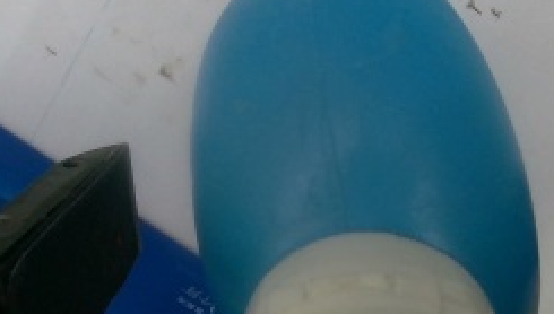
Is the surface at (98, 57) more distant from the camera than 0.6 meters? Reply YES or NO.
Answer:
NO
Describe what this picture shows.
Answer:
A close-up of a large rounded blue object with an off-white part at the bottom, on a pale marked surface, with a dark gripper-like part and a flat blue item at the left.
How far from the camera would you say the surface at (466, 197) is? Use meters. Roughly is fine. Use a full sentence.
Answer:
The surface at (466, 197) lies at roughly 0.08 meters from the camera.
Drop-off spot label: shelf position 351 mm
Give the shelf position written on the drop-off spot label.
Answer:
351 mm
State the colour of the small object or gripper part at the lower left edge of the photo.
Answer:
It is black.
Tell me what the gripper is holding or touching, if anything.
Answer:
Nothing that can be seen
